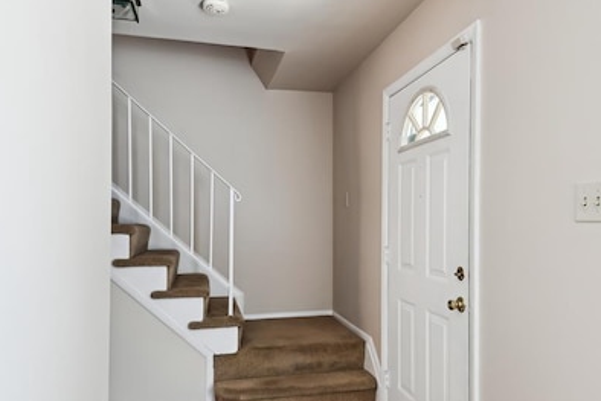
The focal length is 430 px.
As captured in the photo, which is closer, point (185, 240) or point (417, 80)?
point (417, 80)

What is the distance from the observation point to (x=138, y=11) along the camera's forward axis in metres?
2.49

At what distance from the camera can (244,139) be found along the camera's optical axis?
386 centimetres

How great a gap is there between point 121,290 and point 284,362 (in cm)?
113

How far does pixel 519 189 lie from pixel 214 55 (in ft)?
9.90

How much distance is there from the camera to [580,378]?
47.2 inches

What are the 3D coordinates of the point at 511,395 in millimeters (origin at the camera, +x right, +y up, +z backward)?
(777, -716, -1472)

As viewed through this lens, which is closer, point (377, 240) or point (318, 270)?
point (377, 240)

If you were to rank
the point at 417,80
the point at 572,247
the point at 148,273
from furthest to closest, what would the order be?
the point at 148,273 > the point at 417,80 > the point at 572,247

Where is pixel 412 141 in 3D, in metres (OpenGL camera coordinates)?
(0.61, 0.31, -2.36)

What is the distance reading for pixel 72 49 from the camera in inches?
50.3

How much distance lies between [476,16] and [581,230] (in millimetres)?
1027

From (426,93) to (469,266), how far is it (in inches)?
36.9

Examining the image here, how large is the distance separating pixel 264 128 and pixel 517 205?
106 inches

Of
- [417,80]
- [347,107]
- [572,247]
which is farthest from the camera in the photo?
[347,107]

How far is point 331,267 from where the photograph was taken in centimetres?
389

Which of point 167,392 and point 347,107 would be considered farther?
point 347,107

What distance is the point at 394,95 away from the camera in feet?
8.51

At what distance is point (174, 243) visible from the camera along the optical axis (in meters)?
3.50

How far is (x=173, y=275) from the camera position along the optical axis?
9.66ft

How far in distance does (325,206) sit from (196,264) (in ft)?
4.07

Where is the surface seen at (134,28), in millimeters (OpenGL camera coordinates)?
(-949, 979, -2692)

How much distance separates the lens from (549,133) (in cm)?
139
